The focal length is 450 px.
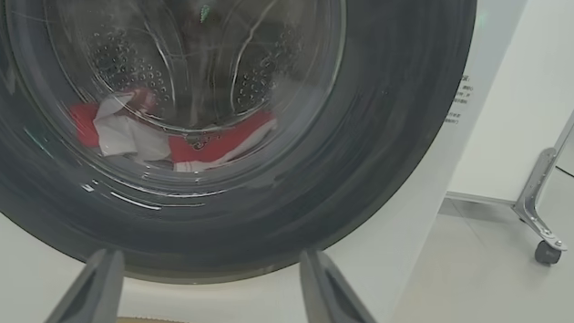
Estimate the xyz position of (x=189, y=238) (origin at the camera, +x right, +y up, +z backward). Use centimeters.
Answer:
(-9.6, -7.6, -42.6)

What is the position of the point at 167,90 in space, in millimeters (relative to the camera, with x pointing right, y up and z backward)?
(-132, 77, -491)

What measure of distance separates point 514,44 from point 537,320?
1.833 ft

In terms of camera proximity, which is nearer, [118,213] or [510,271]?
[118,213]

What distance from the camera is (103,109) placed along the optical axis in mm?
467

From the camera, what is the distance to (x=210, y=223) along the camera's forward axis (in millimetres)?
429

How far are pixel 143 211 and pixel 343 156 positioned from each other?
19.7 centimetres

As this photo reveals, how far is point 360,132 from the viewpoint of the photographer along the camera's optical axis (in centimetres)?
40.8

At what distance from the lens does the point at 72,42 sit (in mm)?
429

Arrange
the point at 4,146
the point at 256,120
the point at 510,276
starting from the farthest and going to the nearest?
the point at 510,276, the point at 256,120, the point at 4,146

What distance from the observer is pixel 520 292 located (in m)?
0.97

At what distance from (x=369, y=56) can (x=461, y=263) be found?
2.559ft

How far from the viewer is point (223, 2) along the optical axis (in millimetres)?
435

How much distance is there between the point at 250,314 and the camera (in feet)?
1.72

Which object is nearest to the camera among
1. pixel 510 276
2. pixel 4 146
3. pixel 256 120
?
pixel 4 146

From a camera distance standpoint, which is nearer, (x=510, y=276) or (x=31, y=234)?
(x=31, y=234)

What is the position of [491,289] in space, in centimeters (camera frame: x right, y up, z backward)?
(42.1, -26.7, -95.8)

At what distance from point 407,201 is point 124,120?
1.034 feet

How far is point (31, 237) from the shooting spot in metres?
0.45

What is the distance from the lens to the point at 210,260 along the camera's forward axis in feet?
1.41

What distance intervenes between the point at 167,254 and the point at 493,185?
3.212 feet

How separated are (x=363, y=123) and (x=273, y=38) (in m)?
0.12

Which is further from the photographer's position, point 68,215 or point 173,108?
point 173,108
